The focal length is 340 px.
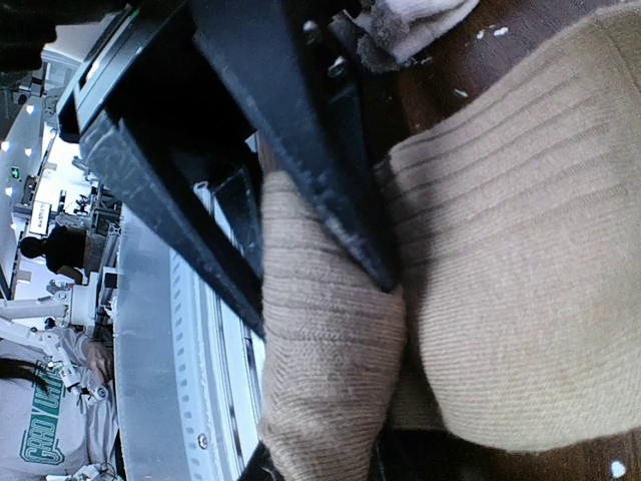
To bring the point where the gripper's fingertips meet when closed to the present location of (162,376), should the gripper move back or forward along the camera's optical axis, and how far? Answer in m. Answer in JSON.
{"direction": "forward", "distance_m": 0.157}

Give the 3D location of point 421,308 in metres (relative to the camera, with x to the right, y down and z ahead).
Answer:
(0.021, 0.015, 0.072)

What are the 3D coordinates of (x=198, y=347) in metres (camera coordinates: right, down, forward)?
(-0.075, 0.065, 0.187)

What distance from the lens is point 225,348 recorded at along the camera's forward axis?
16.3 centimetres

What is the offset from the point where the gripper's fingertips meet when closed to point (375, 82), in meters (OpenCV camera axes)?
(0.016, -0.109, 0.017)

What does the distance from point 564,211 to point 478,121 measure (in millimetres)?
30

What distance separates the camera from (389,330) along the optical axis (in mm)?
66

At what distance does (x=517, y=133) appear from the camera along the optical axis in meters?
0.063

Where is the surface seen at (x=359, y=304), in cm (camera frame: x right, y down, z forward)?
(0.7, 1.3, 6.5)

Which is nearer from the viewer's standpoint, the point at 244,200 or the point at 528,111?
the point at 528,111

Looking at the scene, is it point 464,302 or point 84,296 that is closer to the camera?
point 464,302

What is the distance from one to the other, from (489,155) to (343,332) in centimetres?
4.9

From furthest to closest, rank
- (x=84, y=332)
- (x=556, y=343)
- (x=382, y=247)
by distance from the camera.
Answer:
(x=84, y=332), (x=382, y=247), (x=556, y=343)

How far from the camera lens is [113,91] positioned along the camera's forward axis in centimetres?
6.8

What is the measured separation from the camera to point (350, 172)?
66 mm

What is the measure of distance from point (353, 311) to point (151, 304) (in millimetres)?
292

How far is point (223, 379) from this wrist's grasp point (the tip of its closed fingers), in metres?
0.089

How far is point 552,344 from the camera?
4.9 cm

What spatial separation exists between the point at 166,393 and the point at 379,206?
251mm

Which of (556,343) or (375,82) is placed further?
(375,82)

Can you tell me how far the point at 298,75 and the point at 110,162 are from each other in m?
0.052

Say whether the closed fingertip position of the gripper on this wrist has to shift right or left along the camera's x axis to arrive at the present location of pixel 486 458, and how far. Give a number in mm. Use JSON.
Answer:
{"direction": "right", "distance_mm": 34}

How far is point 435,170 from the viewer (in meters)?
0.077

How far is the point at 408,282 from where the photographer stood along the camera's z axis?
77 mm

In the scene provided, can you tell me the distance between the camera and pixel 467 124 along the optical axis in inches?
2.87

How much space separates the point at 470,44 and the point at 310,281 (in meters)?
0.079

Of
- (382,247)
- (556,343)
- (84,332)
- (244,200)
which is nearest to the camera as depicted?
(556,343)
